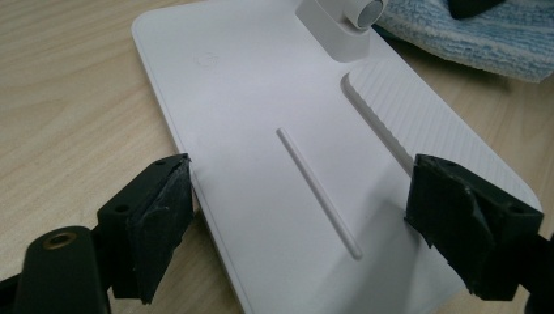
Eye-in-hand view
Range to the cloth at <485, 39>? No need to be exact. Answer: Approx. 16 cm
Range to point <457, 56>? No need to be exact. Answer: Approx. 17 cm
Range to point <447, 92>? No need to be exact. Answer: Approx. 17 cm
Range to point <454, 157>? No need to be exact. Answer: Approx. 11 cm
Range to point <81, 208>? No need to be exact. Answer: Approx. 10 cm
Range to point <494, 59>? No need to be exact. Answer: Approx. 16 cm
